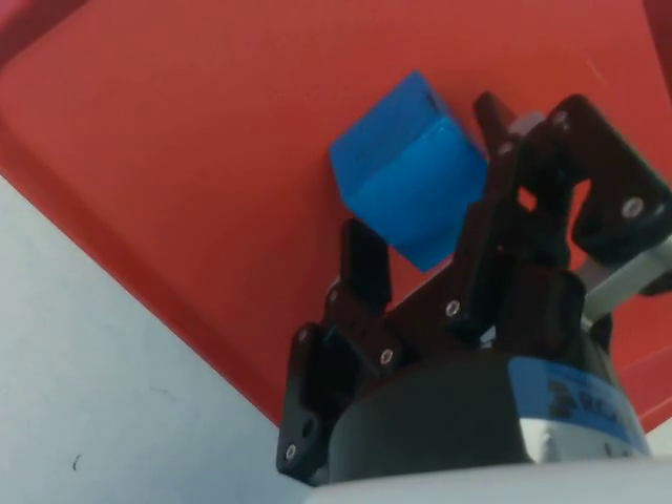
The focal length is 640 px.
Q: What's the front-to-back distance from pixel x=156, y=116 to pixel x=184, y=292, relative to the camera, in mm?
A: Approx. 54 mm.
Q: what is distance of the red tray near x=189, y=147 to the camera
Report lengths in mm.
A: Approx. 268 mm.
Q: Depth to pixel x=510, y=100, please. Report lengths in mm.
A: Approx. 272 mm.
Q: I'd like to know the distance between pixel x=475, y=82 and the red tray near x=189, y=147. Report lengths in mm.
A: Approx. 122 mm.
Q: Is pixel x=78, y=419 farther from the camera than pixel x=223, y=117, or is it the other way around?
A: Pixel x=78, y=419.
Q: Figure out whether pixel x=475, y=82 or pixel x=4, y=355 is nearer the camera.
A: Pixel x=475, y=82.
